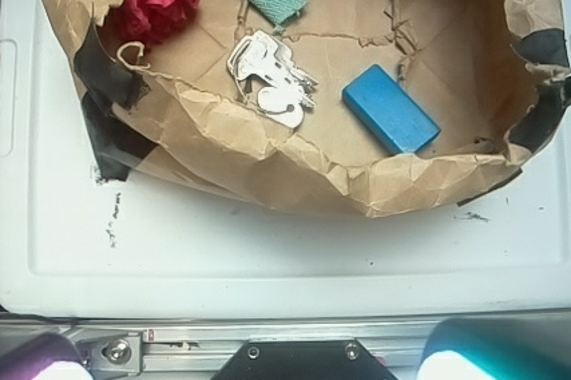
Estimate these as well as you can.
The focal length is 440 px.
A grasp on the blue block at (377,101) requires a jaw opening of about 3 cm.
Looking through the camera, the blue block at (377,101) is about 28 cm away.
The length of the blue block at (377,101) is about 6 cm.
